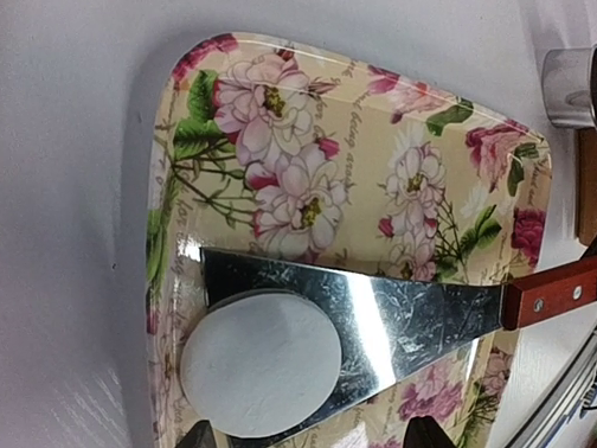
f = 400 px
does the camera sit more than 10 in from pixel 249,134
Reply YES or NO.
NO
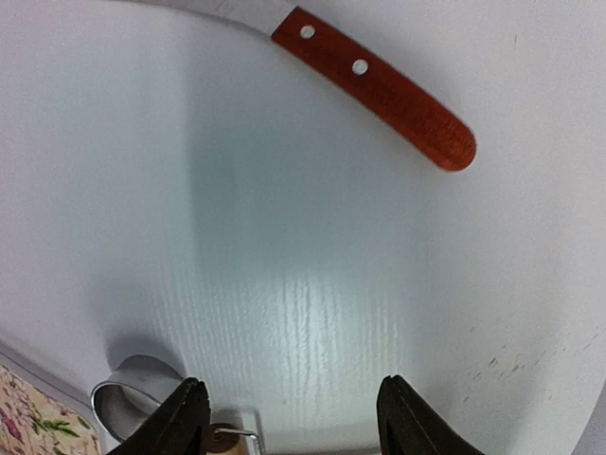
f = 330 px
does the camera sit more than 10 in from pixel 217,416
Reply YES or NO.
NO
